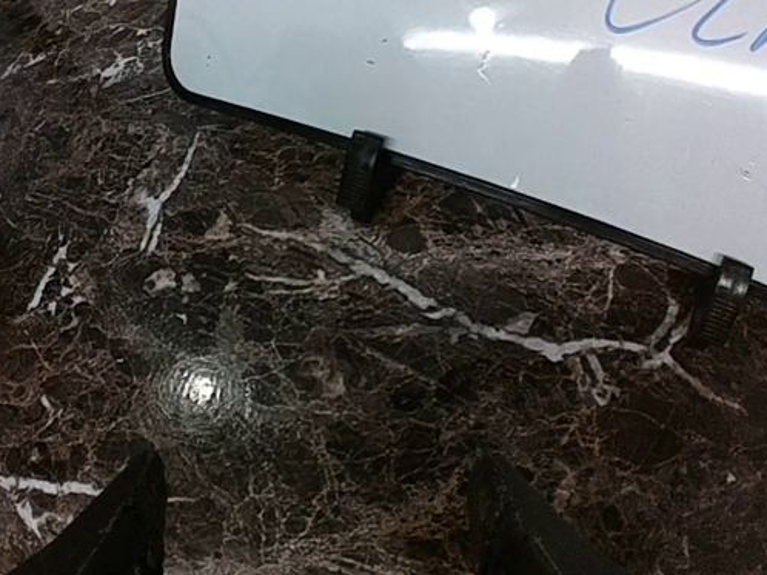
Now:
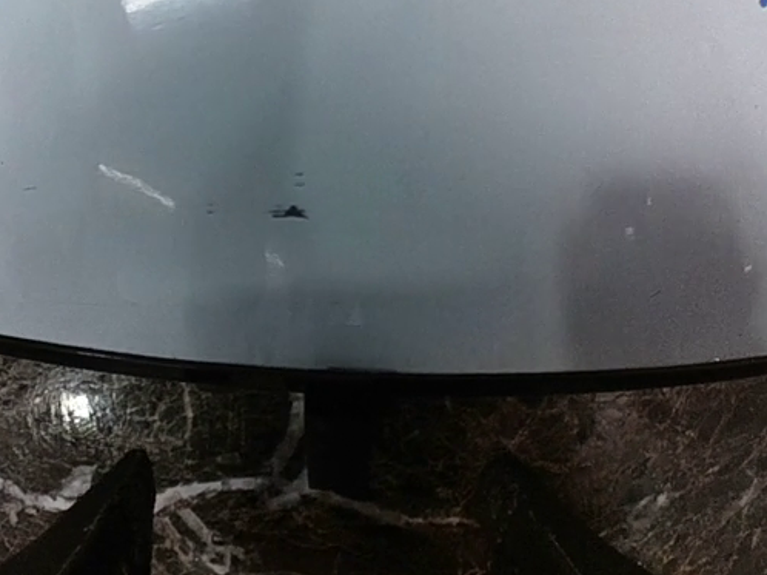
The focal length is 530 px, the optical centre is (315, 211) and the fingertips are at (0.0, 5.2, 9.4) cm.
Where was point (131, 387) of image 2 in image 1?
[576, 271]
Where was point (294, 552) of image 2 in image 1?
[649, 400]
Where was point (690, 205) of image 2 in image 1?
out of view
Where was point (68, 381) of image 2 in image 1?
[532, 257]
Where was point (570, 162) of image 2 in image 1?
out of view
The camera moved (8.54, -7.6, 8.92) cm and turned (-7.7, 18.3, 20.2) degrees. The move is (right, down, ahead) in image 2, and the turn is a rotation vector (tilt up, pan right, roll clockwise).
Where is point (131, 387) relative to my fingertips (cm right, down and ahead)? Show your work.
In image 1: (576, 271)
Lens distortion: too large to triangulate
Estimated depth ≈ 12.8 cm
Right of the camera ≈ -4.8 cm
Down from the camera ≈ 4.6 cm
Offset = (right, down, depth) - fingertips = (-4.8, 4.6, 12.8) - (0.0, 5.2, 9.4) = (-4.8, -0.6, 3.4) cm
Between the fingers? no
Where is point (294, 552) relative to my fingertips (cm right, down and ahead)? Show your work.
In image 1: (649, 400)
Lens distortion: too large to triangulate
Estimated depth ≈ 11.3 cm
Right of the camera ≈ -0.5 cm
Down from the camera ≈ 8.5 cm
Offset = (right, down, depth) - fingertips = (-0.5, 8.5, 11.3) - (0.0, 5.2, 9.4) = (-0.5, 3.3, 1.9) cm
Between the fingers? no
